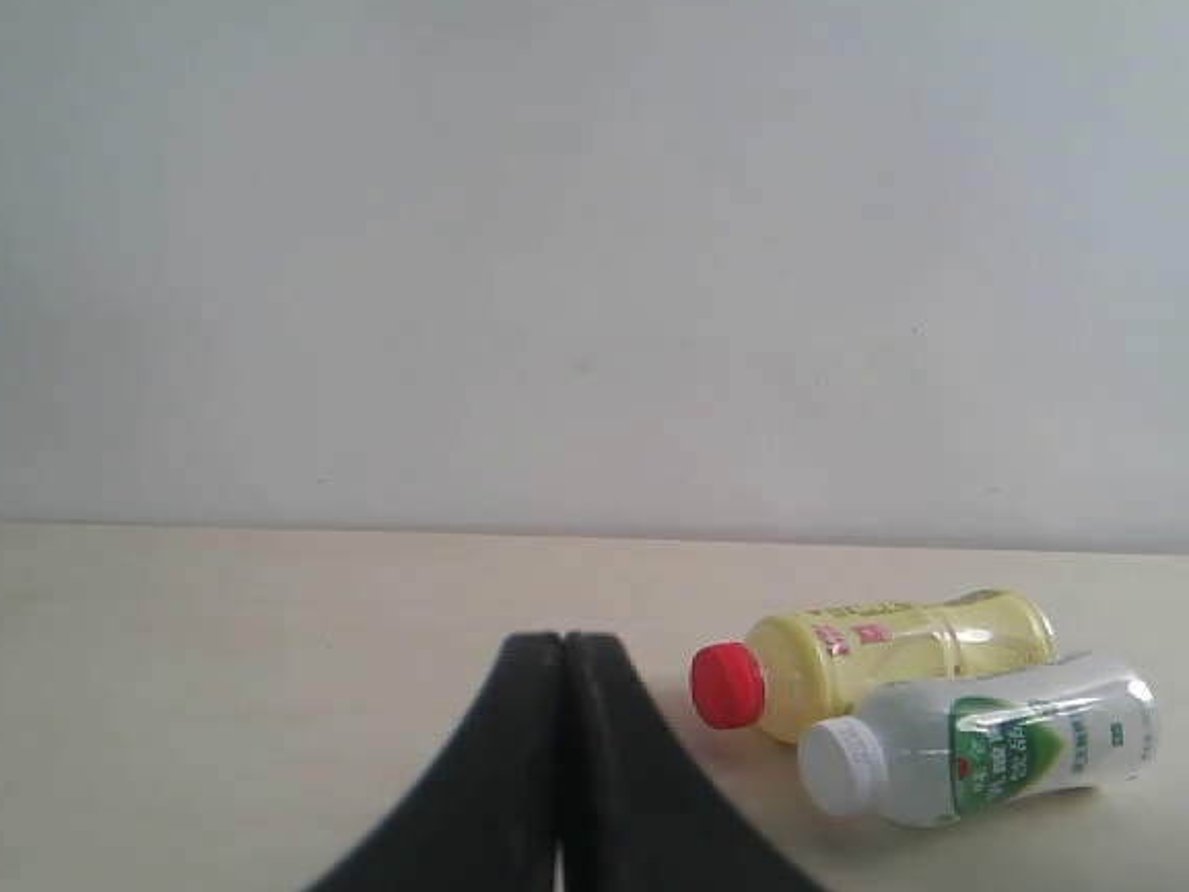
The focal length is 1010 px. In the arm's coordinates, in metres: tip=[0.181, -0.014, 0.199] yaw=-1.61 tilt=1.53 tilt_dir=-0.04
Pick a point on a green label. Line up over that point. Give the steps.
Green label: at (1006, 746)
Spot straight below the gripper: below the image
Error right in the image ≈ 0.211 m
Error up in the image ≈ 0.262 m
Image right, in the arm's axes = (cos(yaw), sin(yaw)) = (cos(-1.61), sin(-1.61)) = (-0.039, -0.999)
Image up, in the arm's axes = (-sin(yaw), cos(yaw)) = (0.999, -0.039)
Move = error right × image right + error up × image up = 0.211 × (-0.039, -0.999) + 0.262 × (0.999, -0.039) = (0.254, -0.221) m
Goal = tip + move = (0.181, -0.014) + (0.254, -0.221) = (0.435, -0.235) m
Length of the move = √(0.254² + (-0.221)²) = 0.337 m
Lined up before moving (within 0.02 m)? 0.337 ≥ 0.02, so no
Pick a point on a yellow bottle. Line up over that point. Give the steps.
Yellow bottle: at (800, 670)
Spot straight below the gripper: below the image
Error right in the image ≈ 0.132 m
Error up in the image ≈ 0.310 m
Image right, in the arm's axes = (cos(yaw), sin(yaw)) = (cos(-1.61), sin(-1.61)) = (-0.039, -0.999)
Image up, in the arm's axes = (-sin(yaw), cos(yaw)) = (0.999, -0.039)
Move = error right × image right + error up × image up = 0.132 × (-0.039, -0.999) + 0.310 × (0.999, -0.039) = (0.305, -0.144) m
Goal = tip + move = (0.181, -0.014) + (0.305, -0.144) = (0.486, -0.158) m
Length of the move = √(0.305² + (-0.144)²) = 0.337 m
Lined up before moving (within 0.02 m)? 0.337 ≥ 0.02, so no
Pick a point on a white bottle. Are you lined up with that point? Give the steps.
White bottle: at (932, 752)
Spot straight below the gripper: below the image
Error right in the image ≈ 0.175 m
Error up in the image ≈ 0.253 m
Image right, in the arm's axes = (cos(yaw), sin(yaw)) = (cos(-1.61), sin(-1.61)) = (-0.039, -0.999)
Image up, in the arm's axes = (-sin(yaw), cos(yaw)) = (0.999, -0.039)
Move = error right × image right + error up × image up = 0.175 × (-0.039, -0.999) + 0.253 × (0.999, -0.039) = (0.246, -0.185) m
Goal = tip + move = (0.181, -0.014) + (0.246, -0.185) = (0.427, -0.199) m
Length of the move = √(0.246² + (-0.185)²) = 0.308 m
Lined up (within 0.02 m)? 0.308 ≥ 0.02, so no
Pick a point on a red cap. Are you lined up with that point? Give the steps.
Red cap: at (726, 680)
Spot straight below the gripper: below the image
Error right in the image ≈ 0.097 m
Error up in the image ≈ 0.310 m
Image right, in the arm's axes = (cos(yaw), sin(yaw)) = (cos(-1.61), sin(-1.61)) = (-0.039, -0.999)
Image up, in the arm's axes = (-sin(yaw), cos(yaw)) = (0.999, -0.039)
Move = error right × image right + error up × image up = 0.097 × (-0.039, -0.999) + 0.310 × (0.999, -0.039) = (0.306, -0.109) m
Goal = tip + move = (0.181, -0.014) + (0.306, -0.109) = (0.487, -0.123) m
Length of the move = √(0.306² + (-0.109)²) = 0.325 m
Lined up (within 0.02 m)? 0.325 ≥ 0.02, so no
